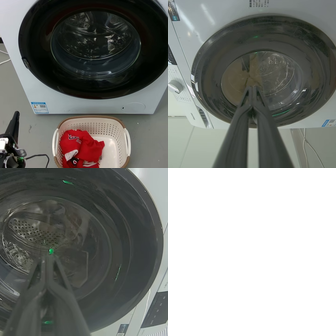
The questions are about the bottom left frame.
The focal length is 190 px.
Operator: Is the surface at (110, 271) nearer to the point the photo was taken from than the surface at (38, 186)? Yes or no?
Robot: no
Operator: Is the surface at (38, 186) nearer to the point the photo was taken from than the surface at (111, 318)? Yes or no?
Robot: yes
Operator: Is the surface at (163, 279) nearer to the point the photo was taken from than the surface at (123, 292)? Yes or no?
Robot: no
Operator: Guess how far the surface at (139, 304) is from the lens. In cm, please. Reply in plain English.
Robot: Looking through the camera, the surface at (139, 304) is about 58.4 cm away.
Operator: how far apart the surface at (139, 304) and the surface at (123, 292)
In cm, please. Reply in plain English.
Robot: Going straight from the surface at (139, 304) to the surface at (123, 292) covers 14.9 cm.
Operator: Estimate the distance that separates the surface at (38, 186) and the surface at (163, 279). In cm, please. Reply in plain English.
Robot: As the crow flies, the surface at (38, 186) to the surface at (163, 279) is 41.5 cm.
